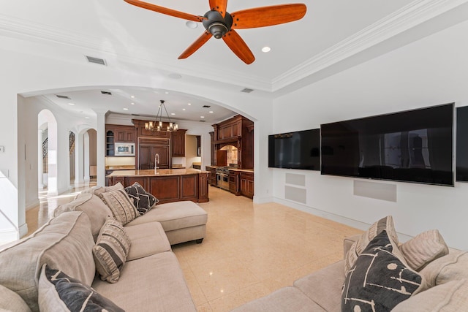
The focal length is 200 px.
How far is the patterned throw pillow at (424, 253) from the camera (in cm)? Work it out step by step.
Endpoints: (405, 260), (443, 238)
Real span ≈ 24.2 cm
Span in pixels = √((443 − 405)² + (260 − 238)²) = 44 px
Distance from the camera = focal length × real span ÷ span in pixels = 200 × 24.2 ÷ 44 = 110.0 cm
